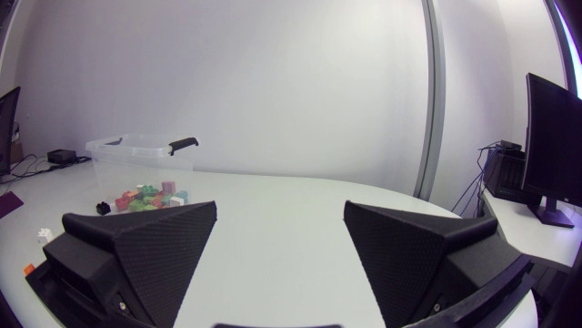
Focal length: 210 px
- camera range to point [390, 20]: 699 millimetres
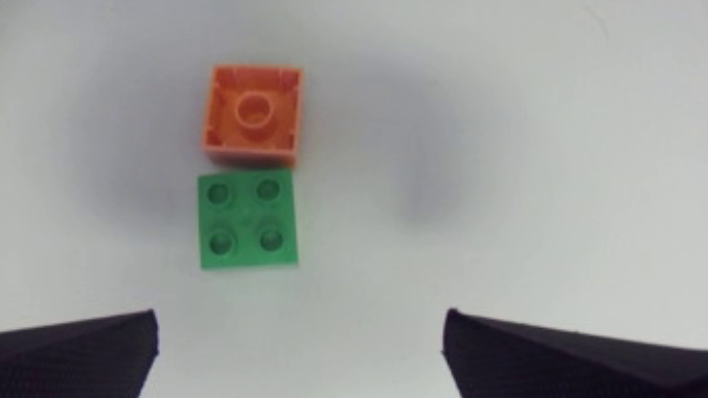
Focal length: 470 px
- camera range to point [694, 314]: 177 millimetres
